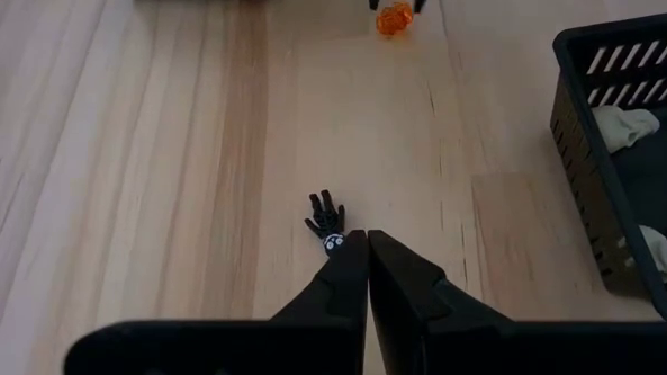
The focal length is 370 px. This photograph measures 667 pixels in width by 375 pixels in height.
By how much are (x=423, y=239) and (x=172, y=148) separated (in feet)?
0.515

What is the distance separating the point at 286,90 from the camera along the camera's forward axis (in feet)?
0.737

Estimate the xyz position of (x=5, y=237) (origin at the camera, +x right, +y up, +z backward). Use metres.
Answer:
(-0.196, -0.030, -0.219)

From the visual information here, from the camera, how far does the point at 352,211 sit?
18.7 cm

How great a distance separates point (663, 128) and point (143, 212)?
0.900 feet

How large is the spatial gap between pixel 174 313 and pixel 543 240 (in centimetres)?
18.1

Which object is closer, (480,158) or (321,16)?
(480,158)

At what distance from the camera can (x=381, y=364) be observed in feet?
0.516

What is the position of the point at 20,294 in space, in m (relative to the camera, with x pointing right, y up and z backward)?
(-0.172, -0.059, -0.202)

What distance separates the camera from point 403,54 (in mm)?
220

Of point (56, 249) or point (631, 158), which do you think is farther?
point (56, 249)

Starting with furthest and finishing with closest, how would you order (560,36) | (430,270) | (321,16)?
(321,16) → (560,36) → (430,270)

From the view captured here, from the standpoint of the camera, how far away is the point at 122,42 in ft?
0.886

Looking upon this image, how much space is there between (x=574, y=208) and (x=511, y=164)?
35 millimetres

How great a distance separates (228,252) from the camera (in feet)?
0.623

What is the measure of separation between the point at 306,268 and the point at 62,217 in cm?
15.4

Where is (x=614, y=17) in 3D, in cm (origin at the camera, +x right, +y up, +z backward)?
(16.2, 9.8, -20.4)

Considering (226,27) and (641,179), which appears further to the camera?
(226,27)

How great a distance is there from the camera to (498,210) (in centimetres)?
17.4

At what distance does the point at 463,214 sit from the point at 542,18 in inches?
5.29

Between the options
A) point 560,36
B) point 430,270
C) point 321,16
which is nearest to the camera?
point 430,270

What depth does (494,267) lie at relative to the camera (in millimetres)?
164

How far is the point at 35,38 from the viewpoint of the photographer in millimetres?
290
